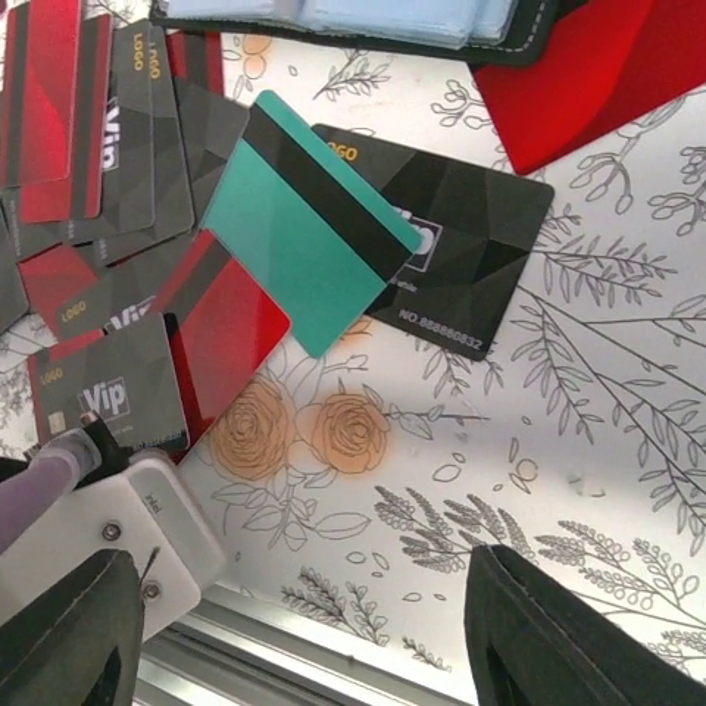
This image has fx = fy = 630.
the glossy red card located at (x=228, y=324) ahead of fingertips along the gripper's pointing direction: 141 mm
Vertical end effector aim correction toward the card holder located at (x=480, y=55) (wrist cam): up
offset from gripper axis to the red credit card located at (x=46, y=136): 122 mm left, then 41 mm up
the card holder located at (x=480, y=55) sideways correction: 47 mm right
